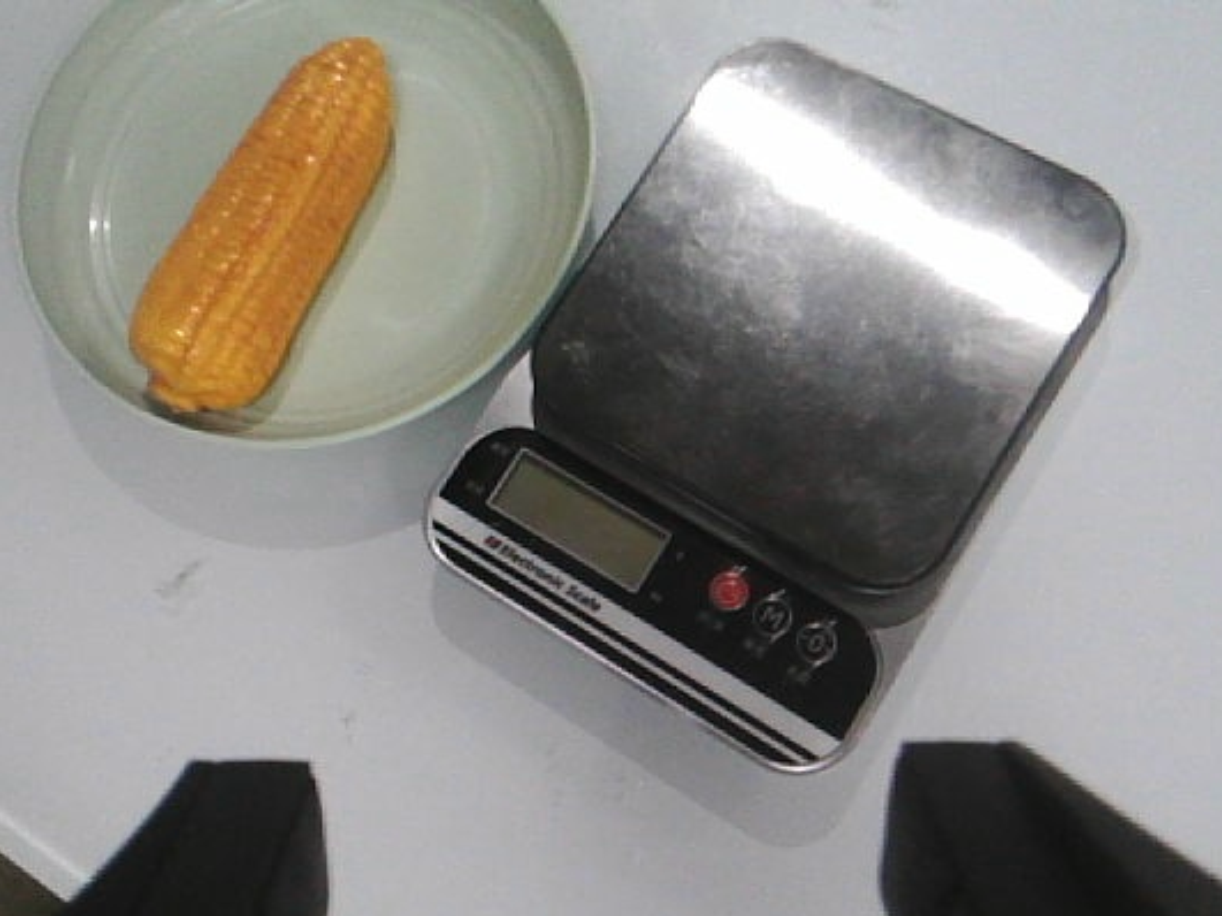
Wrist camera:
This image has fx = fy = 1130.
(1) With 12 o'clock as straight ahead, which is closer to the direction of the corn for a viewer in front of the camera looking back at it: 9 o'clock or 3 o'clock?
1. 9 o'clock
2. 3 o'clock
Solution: 2.
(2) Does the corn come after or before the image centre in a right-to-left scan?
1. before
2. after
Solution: 2.
